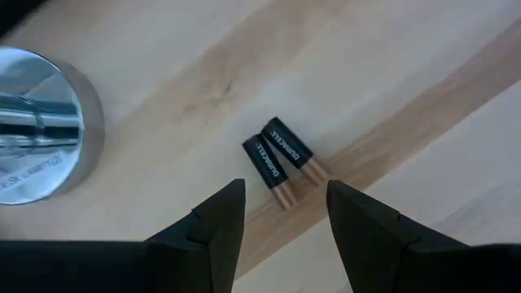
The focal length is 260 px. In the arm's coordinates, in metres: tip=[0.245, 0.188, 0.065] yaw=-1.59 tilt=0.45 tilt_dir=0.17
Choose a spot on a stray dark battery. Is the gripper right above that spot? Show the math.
Stray dark battery: pixel (263, 158)
Where the gripper would land: (287, 188)
Error right in the picture ≈ -0.014 m
Error up in the picture ≈ 0.019 m
Picture right, in the arm's axes = (cos(yaw), sin(yaw)) = (cos(-1.59), sin(-1.59)) = (-0.019, -1.000)
Picture up, in the arm's axes = (-sin(yaw), cos(yaw)) = (1.000, -0.019)
Move = error right × picture right + error up × picture up = -0.014 × (-0.019, -1.000) + 0.019 × (1.000, -0.019) = (0.019, 0.014) m
Target = tip + move = (0.245, 0.188) + (0.019, 0.014) = (0.264, 0.202) m
Length of the move = √(0.019² + 0.014²) = 0.024 m
Lined up (within 0.02 m)? 0.024 ≥ 0.02, so no
